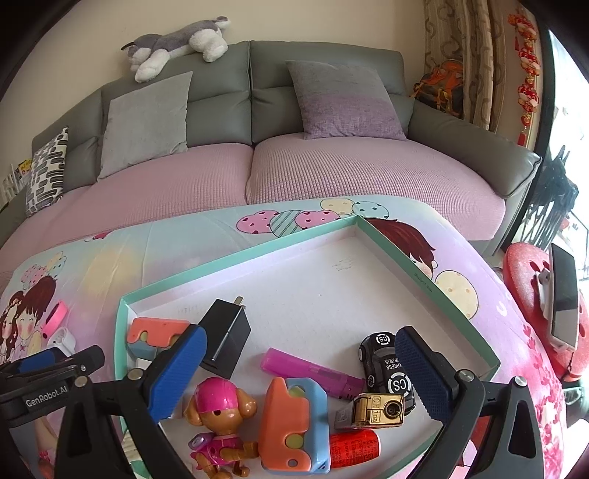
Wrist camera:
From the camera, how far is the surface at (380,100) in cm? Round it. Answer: ~67 centimetres
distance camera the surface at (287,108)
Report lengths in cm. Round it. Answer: ~73 centimetres
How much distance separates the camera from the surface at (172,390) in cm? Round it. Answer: ~7 centimetres
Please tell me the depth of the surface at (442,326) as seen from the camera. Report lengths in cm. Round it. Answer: ~18 centimetres
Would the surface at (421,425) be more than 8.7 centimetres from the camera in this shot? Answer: yes
